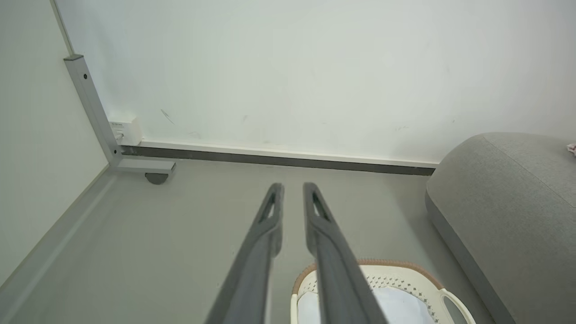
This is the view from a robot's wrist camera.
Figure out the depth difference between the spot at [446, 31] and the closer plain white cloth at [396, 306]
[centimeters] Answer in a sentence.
That's about 17.1 cm.
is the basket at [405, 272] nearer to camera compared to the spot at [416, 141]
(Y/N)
Y
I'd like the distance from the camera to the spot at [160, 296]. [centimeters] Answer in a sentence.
The camera is 46.9 cm from the spot at [160, 296].
